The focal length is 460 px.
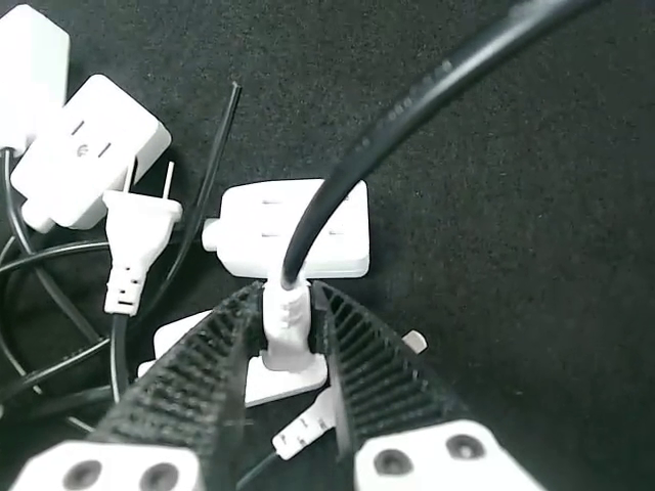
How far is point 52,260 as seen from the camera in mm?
163

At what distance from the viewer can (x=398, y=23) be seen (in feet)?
0.613

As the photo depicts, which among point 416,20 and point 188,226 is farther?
point 416,20

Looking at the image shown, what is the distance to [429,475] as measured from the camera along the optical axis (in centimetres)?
7.2

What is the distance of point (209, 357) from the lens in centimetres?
10.1

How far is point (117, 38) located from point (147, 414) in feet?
0.533

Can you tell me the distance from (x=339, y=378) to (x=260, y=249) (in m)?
0.057

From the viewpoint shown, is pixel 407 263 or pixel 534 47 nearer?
pixel 407 263

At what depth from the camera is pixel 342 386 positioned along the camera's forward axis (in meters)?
0.094

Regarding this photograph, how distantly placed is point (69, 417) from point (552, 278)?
16.3 centimetres

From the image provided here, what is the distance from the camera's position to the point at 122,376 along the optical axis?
13.8 cm

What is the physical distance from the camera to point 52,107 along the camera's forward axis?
166mm

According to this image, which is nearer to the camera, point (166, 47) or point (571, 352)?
point (571, 352)

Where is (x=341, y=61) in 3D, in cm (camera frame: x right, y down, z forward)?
(0.8, -6.9, 18.3)

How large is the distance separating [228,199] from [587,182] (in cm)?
12.5

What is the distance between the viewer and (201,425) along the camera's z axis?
3.28 inches

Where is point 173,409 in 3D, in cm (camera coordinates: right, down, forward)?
(-2.7, 3.2, 8.7)

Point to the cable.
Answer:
[429, 93]
